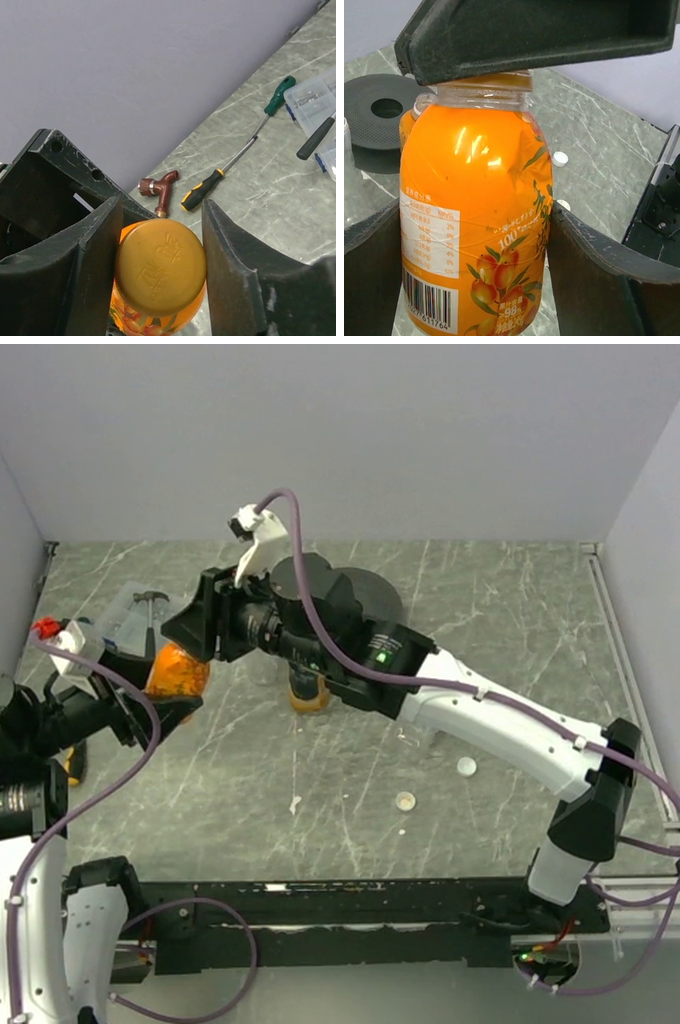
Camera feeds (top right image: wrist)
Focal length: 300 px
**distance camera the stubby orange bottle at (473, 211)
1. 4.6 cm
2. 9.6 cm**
2

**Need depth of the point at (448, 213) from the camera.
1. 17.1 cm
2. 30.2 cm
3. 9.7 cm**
3

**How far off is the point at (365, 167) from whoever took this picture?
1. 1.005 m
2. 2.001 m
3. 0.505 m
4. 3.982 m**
3

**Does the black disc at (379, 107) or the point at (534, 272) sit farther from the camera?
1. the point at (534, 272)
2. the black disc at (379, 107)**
2

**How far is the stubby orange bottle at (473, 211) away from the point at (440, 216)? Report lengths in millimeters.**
11 mm

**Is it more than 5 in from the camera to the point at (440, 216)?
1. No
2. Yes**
1

